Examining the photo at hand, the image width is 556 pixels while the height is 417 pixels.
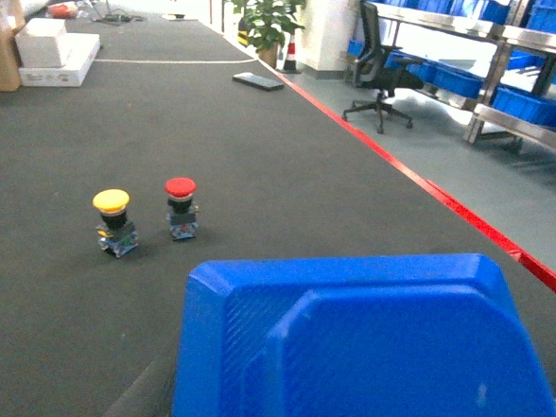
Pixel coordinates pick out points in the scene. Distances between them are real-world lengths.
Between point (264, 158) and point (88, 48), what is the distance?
34.41 inches

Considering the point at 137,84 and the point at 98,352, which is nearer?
the point at 98,352

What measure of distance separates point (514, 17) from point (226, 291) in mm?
3414

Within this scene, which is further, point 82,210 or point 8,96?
point 8,96

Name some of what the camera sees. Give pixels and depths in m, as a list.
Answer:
- yellow push-button (113, 221): 0.454 m
- red push-button (180, 206): 0.493 m

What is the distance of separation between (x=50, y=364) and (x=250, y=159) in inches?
19.83

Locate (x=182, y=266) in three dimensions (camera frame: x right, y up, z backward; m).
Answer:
(-0.119, -0.072, -0.475)

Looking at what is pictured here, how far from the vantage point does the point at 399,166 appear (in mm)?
793

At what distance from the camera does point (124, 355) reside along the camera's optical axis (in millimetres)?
366

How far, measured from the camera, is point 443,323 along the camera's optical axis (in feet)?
0.199

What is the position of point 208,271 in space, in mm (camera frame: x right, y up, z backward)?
(-15, -13, -80)

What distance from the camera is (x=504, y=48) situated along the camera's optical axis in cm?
277.2

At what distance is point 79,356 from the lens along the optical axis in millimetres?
360

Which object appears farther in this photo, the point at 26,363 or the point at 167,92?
the point at 167,92

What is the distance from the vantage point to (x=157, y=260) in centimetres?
48.0

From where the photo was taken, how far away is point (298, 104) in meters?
1.088

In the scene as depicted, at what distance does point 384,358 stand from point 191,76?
1.307 m

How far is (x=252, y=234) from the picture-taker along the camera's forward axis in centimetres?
54.4
